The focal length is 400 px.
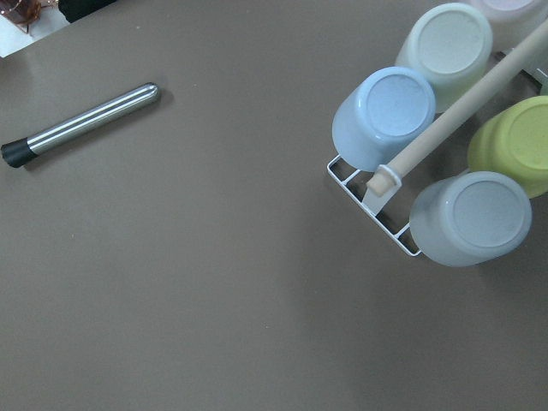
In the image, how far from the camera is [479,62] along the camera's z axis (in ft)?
0.92

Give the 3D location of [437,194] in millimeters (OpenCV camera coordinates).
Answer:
(116, -9, 282)

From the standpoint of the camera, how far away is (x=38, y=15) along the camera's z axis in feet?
2.14

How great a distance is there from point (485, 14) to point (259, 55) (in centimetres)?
25.6

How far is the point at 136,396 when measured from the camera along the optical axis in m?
0.44

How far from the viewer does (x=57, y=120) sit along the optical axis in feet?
1.67

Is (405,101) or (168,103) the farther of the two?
(168,103)

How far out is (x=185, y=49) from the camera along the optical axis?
0.50 m

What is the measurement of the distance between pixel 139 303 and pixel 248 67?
0.31 metres

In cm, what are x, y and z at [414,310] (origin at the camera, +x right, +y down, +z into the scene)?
(14.3, 10.5, 40.7)

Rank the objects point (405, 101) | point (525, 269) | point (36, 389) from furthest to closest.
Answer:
point (36, 389) → point (525, 269) → point (405, 101)

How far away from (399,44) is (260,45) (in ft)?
0.53

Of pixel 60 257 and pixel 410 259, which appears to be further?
pixel 60 257

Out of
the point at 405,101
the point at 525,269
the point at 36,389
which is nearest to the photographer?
the point at 405,101

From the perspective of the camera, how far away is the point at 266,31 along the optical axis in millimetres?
481

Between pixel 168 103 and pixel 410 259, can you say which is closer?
pixel 410 259

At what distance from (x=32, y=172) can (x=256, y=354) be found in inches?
14.19

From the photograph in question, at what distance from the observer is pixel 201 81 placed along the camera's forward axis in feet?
1.59

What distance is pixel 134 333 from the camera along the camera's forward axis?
452 mm

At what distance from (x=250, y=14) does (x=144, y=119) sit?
0.18 metres

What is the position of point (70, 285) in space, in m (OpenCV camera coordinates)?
(-0.242, 0.092, 0.473)

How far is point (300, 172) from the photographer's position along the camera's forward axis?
0.45 meters

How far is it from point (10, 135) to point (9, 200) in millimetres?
87
